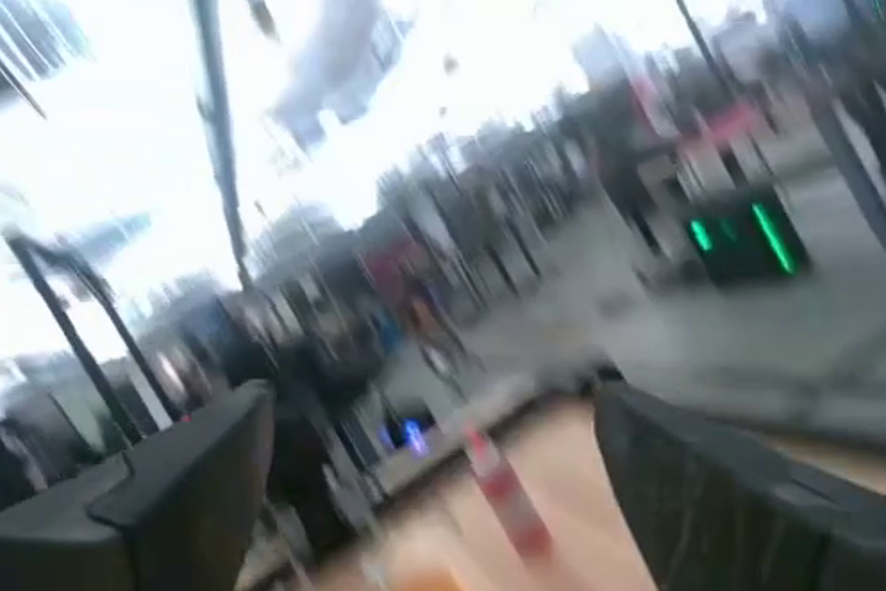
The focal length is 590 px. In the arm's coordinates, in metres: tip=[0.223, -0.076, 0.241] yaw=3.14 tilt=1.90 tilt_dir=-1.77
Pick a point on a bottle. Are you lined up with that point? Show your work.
Bottle: at (495, 477)
Where the gripper would land if it went straight down: below the picture
Error right in the picture ≈ 0.013 m
Error up in the picture ≈ 0.409 m
Picture right, in the arm's axes = (cos(yaw), sin(yaw)) = (cos(3.14), sin(3.14)) = (-1.000, 0.002)
Picture up, in the arm's axes = (-sin(yaw), cos(yaw)) = (-0.002, -1.000)
Move = error right · picture right + error up · picture up = 0.013 · (-1.000, 0.002) + 0.409 · (-0.002, -1.000) = (-0.014, -0.409) m
Goal = tip + move = (0.223, -0.076) + (-0.014, -0.409) = (0.209, -0.485) m
Distance to move = √((-0.014)² + (-0.409)²) = 0.409 m
Lined up (within 0.02 m)? 0.409 ≥ 0.02, so no
